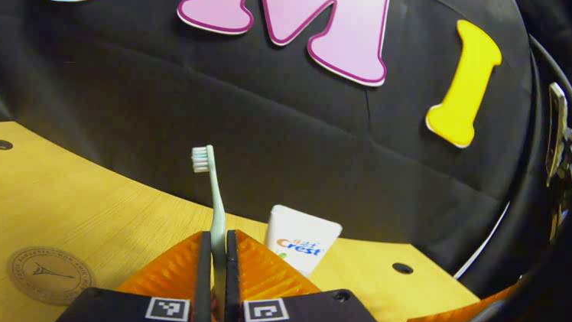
Input: As seen in the photo, which lies farther from the camera: the black cloth wall at <162, 84> or the coaster at <50, 274>? Tell me briefly.
Output: Farther: the black cloth wall
Input: If you measured straight from point <220, 1> to point <177, 230> with a ruler, what would you get? Tell me briefly.
Output: Somewhere around 39.8 cm.
Input: what depth is point <241, 248> at
Answer in a sentence.
Output: That's 12.2 cm.
Input: Point <203, 203> — depth? Tell me briefly.
Output: 43.7 cm from the camera.
